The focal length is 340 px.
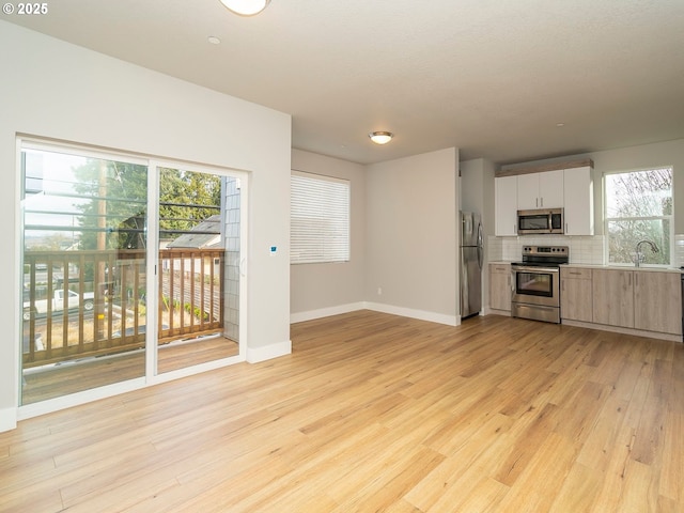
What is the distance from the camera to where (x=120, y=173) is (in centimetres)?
298

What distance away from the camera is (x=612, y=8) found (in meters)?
2.21

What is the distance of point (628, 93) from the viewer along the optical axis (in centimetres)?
342

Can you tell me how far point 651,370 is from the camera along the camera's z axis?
3.50 metres

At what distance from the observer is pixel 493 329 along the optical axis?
5145mm

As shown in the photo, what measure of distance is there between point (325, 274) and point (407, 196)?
203 cm

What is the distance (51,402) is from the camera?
8.66ft

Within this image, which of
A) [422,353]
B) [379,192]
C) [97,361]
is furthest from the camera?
[379,192]

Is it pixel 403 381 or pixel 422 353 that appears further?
pixel 422 353

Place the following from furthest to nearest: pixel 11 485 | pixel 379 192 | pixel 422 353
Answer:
1. pixel 379 192
2. pixel 422 353
3. pixel 11 485

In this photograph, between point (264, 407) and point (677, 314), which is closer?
point (264, 407)

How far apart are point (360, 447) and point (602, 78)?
3.78m

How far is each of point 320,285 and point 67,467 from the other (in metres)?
4.28

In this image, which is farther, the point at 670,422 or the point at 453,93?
the point at 453,93

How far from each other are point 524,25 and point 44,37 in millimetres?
3486

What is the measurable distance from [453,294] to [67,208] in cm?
493

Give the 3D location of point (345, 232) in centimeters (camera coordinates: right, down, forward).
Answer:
(7, -46, 649)

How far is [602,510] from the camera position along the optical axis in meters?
1.67

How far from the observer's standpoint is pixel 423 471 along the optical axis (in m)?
1.96

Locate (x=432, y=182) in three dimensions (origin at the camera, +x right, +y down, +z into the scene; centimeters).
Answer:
(151, -124, 568)

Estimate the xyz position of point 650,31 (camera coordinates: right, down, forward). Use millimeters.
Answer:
(2219, -1619, 2438)

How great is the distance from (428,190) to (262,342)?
3683mm

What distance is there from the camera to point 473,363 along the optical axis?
369 cm
